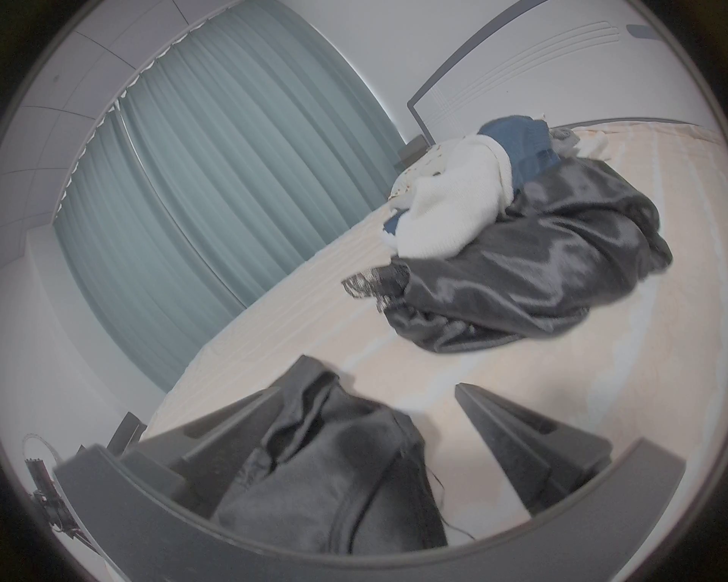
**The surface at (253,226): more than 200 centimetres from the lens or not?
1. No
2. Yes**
1

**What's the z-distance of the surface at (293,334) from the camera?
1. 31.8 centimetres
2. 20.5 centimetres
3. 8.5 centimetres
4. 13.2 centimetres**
1

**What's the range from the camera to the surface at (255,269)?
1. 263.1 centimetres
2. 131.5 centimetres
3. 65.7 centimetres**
2

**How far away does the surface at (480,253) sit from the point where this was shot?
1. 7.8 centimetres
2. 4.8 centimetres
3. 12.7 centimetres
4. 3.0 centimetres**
3

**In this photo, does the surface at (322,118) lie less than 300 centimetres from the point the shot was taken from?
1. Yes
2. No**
1

